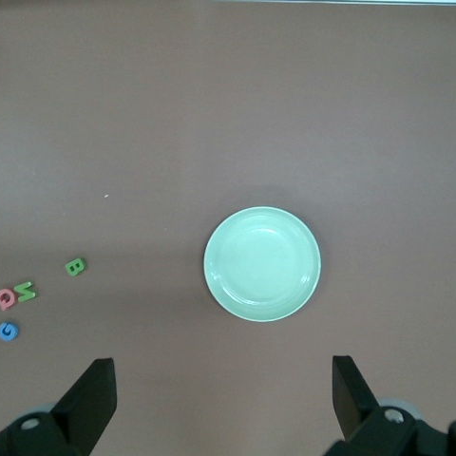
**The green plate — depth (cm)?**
64.7 cm.

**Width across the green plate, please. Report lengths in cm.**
20.0 cm.

